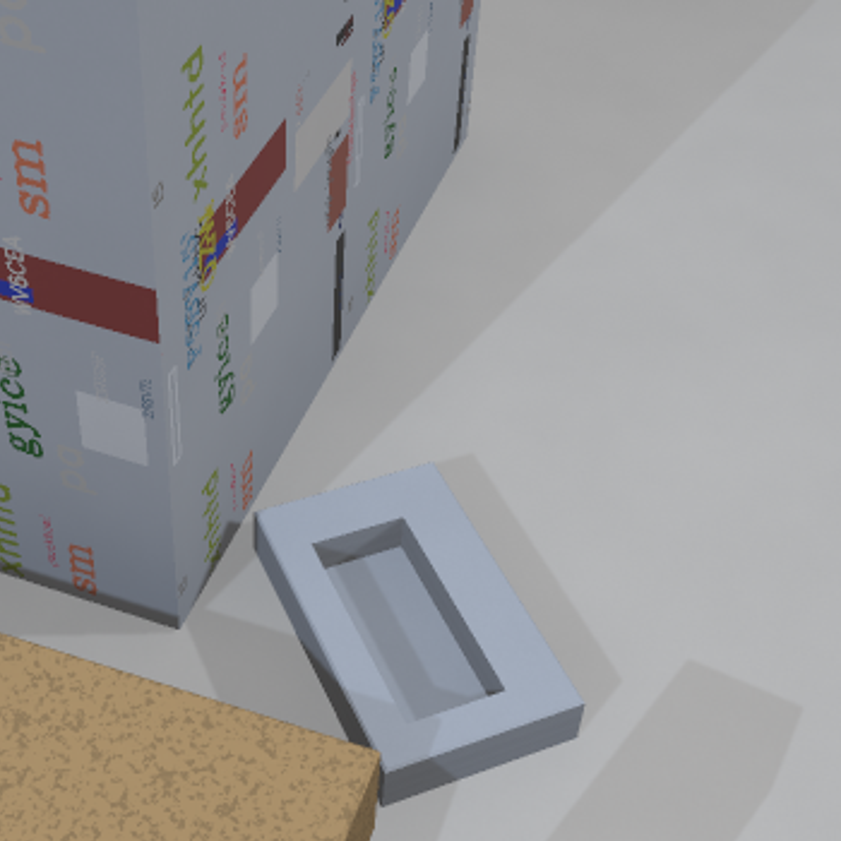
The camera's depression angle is 44 degrees.
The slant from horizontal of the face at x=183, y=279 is 90 degrees.
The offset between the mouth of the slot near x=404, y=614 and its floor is 0.009 m.
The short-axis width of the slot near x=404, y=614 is 0.019 m.
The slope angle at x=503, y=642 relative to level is 0 degrees.
